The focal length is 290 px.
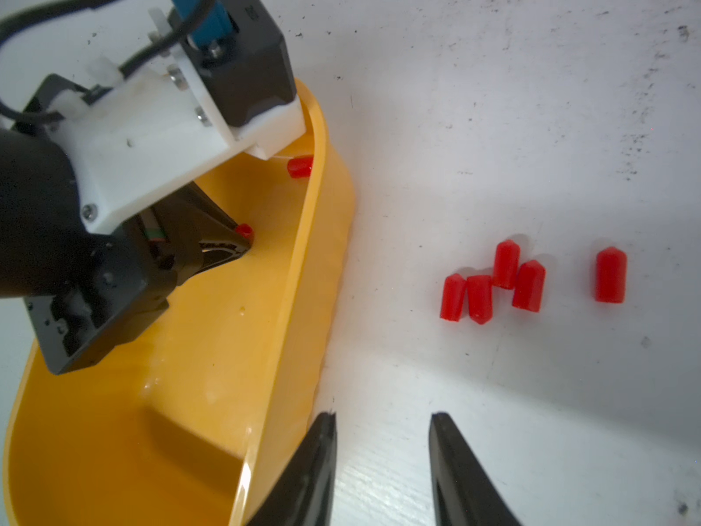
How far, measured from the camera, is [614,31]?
5.95 inches

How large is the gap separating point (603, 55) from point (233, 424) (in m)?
0.30

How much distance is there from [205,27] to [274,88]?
2.5cm

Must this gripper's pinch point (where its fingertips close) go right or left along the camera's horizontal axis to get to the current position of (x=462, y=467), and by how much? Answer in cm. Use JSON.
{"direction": "right", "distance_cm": 1.8}

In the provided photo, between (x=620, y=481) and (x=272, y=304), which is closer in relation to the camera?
(x=620, y=481)

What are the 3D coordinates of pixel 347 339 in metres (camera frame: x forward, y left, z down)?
(0.181, 0.001, 0.043)

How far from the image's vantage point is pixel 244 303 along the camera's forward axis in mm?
211

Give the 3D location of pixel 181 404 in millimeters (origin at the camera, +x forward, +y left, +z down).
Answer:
(218, 117, 92)

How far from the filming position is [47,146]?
109 millimetres

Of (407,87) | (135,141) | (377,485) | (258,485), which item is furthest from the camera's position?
(407,87)

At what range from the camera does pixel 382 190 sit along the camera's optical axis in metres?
0.19

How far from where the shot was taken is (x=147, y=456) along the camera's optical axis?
0.21m

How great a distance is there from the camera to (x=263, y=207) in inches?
8.62

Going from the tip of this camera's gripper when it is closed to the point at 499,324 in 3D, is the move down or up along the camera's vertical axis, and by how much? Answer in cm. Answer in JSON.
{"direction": "up", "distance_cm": 2.0}

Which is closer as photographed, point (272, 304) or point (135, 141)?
point (135, 141)

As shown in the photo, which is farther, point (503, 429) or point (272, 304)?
point (272, 304)

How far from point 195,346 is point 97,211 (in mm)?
131

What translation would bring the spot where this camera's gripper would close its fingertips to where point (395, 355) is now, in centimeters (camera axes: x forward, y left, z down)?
(7.4, -1.7, -0.1)

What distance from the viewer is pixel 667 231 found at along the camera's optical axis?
12.8 cm

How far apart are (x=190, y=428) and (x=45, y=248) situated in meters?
0.15

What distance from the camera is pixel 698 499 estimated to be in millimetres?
111

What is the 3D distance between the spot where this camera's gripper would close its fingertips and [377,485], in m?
0.09

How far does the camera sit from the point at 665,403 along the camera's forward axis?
0.393ft

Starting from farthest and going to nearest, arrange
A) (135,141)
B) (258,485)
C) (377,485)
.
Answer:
1. (377,485)
2. (258,485)
3. (135,141)

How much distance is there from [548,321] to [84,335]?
20.8cm

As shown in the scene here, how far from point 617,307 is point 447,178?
0.11 metres

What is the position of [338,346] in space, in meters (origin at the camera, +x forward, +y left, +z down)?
(0.183, 0.006, 0.048)
